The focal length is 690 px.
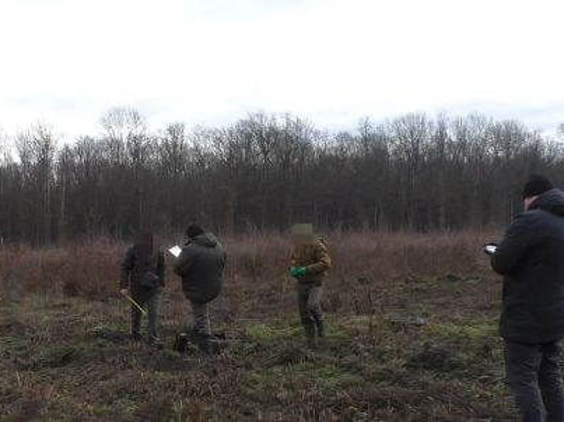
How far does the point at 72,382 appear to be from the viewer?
7212 mm

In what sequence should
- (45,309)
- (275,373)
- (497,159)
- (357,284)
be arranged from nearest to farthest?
(275,373) < (45,309) < (357,284) < (497,159)

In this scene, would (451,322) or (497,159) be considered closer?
(451,322)

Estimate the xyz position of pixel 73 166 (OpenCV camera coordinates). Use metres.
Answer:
(-17.53, -3.71, 56.88)

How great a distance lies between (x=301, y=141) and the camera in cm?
6601

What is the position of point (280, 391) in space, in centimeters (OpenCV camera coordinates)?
(-2, 170, 651)

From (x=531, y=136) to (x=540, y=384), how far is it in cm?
8080

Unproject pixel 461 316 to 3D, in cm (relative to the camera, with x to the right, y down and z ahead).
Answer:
(303, 180, 1205)

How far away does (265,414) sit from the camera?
583 centimetres

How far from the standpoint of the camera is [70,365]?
8.09 m

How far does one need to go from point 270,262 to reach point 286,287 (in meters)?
3.05

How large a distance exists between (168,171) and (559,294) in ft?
182

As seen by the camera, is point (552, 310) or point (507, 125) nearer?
point (552, 310)

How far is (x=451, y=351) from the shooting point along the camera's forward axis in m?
8.31

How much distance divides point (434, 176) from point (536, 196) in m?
66.7

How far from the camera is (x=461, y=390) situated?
6.53 metres

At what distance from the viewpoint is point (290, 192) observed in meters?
62.0

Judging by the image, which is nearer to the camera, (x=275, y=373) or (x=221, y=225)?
(x=275, y=373)

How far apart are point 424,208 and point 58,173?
1381 inches

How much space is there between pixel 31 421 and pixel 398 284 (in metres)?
14.3

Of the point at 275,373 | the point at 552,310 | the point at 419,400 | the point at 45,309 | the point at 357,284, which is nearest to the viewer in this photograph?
the point at 552,310

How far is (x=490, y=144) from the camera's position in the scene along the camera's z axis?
255 ft

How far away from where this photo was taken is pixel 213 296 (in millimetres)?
8467
